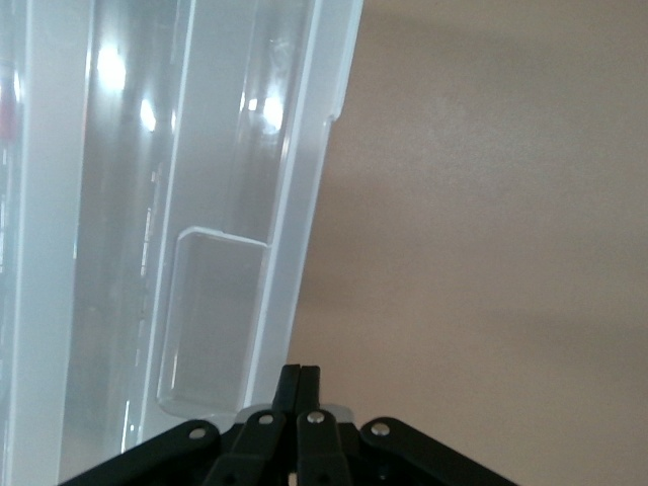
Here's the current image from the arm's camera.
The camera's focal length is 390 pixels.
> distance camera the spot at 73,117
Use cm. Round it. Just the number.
19
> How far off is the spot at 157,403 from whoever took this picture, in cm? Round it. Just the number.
20
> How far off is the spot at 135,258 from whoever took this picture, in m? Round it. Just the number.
0.21
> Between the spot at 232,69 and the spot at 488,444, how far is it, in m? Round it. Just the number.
0.37
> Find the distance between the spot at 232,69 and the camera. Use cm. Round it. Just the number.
18
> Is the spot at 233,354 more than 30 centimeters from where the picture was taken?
No.
